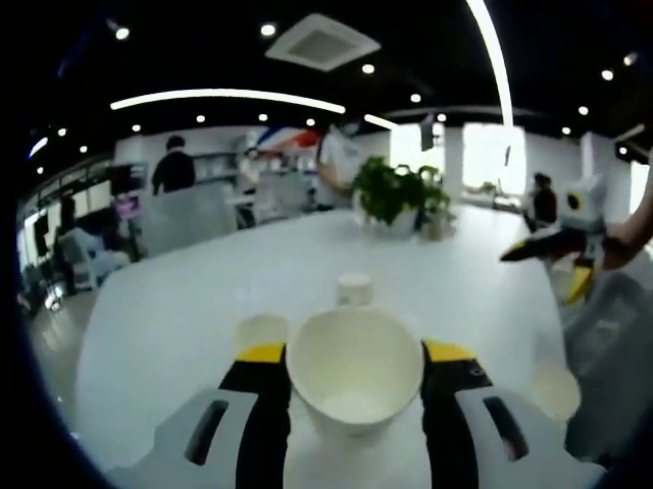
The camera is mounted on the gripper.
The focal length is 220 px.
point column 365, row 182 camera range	0.744 m
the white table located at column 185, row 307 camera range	0.359 m
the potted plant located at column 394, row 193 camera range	0.708 m
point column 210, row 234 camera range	0.857 m
